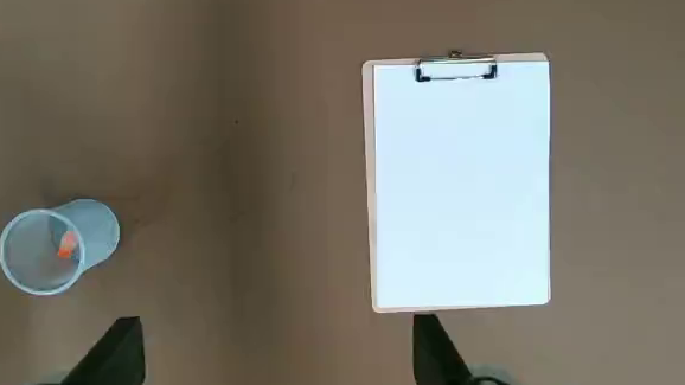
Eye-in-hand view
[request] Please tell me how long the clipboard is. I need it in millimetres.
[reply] 317 mm.
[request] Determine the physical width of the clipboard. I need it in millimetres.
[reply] 224 mm.
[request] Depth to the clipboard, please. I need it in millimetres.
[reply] 558 mm.
